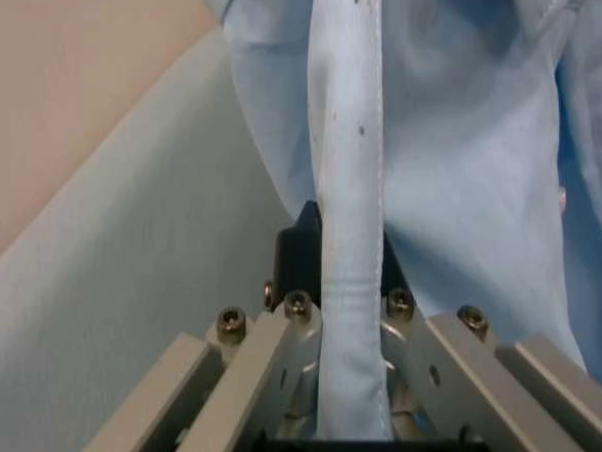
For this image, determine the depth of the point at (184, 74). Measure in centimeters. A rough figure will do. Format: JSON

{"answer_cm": 55}

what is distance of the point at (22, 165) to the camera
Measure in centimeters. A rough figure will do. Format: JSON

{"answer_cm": 39}

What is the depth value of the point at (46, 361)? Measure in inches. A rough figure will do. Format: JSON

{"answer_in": 12}

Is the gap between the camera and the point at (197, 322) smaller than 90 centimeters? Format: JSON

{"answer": true}

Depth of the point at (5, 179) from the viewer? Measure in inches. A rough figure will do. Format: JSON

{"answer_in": 15}

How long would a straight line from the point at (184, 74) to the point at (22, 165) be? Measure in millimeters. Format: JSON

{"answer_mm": 250}

